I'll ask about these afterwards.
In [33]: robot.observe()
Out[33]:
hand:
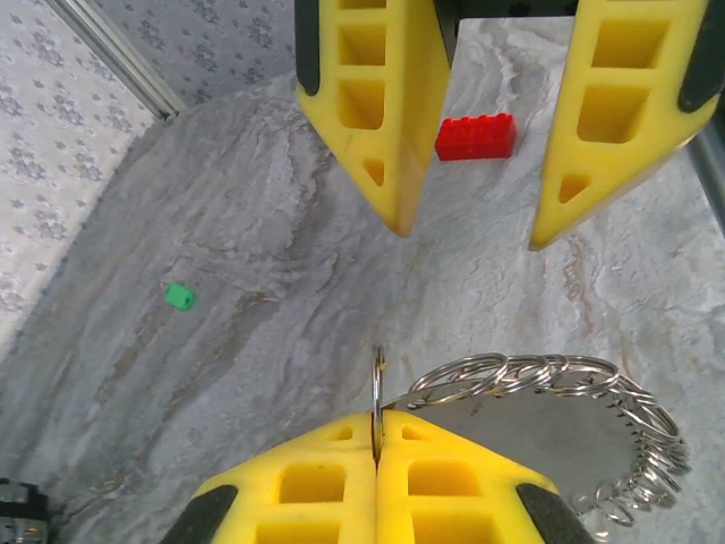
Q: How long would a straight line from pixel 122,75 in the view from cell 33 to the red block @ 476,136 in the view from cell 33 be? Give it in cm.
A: 67.4 cm
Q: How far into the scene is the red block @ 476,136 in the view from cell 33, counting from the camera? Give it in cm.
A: 37.2 cm
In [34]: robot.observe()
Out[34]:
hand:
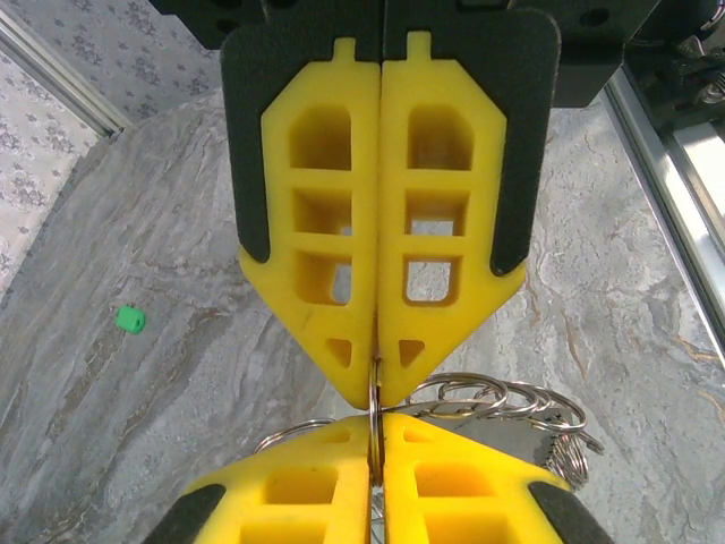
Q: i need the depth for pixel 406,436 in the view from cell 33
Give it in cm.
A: 8.2 cm
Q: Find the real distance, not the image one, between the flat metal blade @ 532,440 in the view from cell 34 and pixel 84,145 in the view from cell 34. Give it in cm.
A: 83.1 cm
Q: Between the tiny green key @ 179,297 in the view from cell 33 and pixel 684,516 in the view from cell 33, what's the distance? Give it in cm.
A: 42.4 cm
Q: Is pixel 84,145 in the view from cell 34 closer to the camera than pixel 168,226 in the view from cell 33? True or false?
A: false
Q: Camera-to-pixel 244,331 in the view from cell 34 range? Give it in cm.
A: 36.3 cm
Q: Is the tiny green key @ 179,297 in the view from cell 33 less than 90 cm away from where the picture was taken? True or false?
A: true
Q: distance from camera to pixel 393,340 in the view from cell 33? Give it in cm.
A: 32.0 cm
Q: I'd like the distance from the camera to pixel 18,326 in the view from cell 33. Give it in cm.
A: 56.0 cm
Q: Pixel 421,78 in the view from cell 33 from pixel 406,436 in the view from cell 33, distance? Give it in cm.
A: 8.1 cm
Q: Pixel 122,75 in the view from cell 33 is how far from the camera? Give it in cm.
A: 75.2 cm
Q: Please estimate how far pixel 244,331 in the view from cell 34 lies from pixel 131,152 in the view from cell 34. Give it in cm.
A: 43.8 cm
